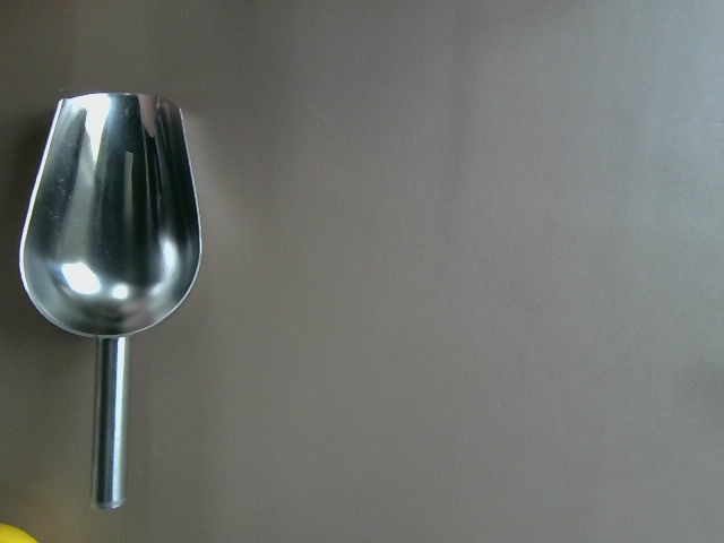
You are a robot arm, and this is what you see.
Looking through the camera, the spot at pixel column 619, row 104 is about 14 inches away.
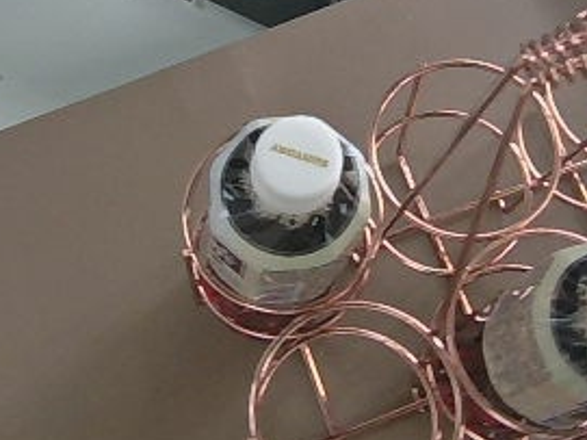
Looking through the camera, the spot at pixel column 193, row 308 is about 21 inches away.
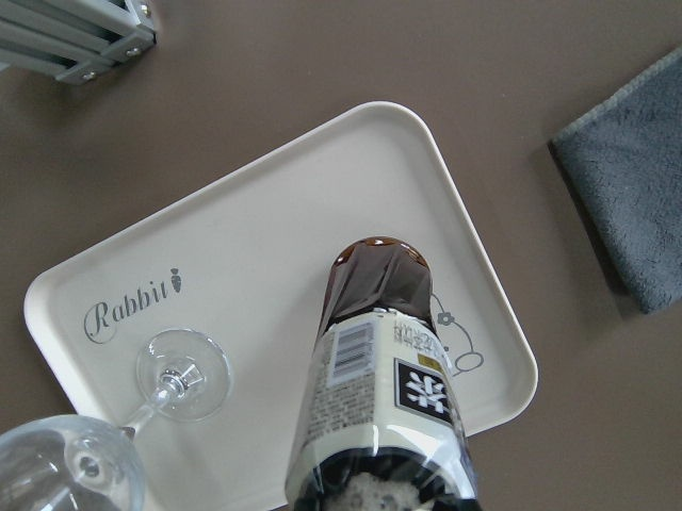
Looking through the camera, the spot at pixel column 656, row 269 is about 11 inches away.
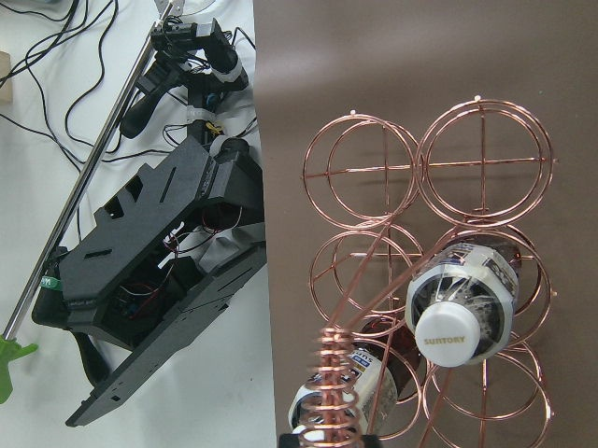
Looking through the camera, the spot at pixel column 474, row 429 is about 17 inches away.
